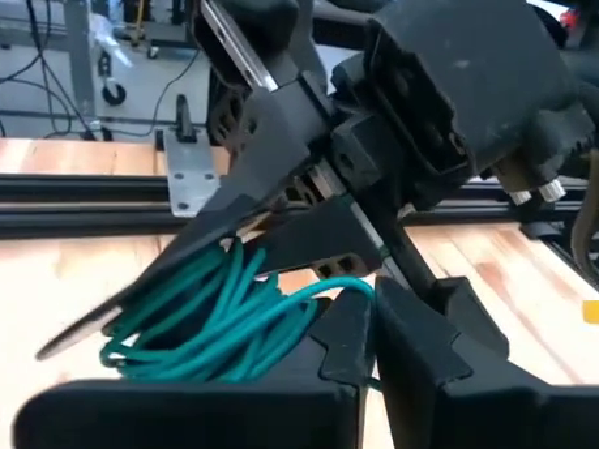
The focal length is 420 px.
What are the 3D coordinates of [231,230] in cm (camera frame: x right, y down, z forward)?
(-2.2, 0.2, 14.5)

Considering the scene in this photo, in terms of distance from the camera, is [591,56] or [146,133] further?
[146,133]

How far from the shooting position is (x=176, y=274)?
0.419 feet

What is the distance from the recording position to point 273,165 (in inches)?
5.71

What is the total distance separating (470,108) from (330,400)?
9.1 cm

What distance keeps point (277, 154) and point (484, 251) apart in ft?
1.33

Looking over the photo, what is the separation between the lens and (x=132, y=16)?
10.874 feet

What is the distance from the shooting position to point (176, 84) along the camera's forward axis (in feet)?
9.13

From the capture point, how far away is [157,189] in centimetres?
43.3

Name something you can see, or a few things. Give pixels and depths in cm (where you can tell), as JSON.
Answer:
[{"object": "teal wire", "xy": [333, 285]}, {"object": "coil", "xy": [206, 319], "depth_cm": 12.2}]

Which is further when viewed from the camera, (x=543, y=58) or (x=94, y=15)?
(x=94, y=15)

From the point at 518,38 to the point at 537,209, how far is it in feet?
1.67

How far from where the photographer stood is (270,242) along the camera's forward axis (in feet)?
0.48

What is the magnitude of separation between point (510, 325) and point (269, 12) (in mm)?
353

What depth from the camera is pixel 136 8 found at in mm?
3311

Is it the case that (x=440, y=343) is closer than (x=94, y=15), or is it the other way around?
(x=440, y=343)

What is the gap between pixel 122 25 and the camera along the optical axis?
3.23 metres

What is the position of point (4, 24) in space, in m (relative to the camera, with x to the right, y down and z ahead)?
(-1.142, -0.779, 1.729)
